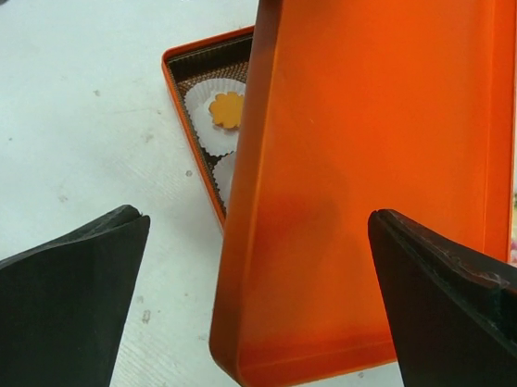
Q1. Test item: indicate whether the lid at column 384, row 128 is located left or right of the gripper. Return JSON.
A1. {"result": "right"}

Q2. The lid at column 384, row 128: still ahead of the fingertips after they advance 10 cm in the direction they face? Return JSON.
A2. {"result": false}

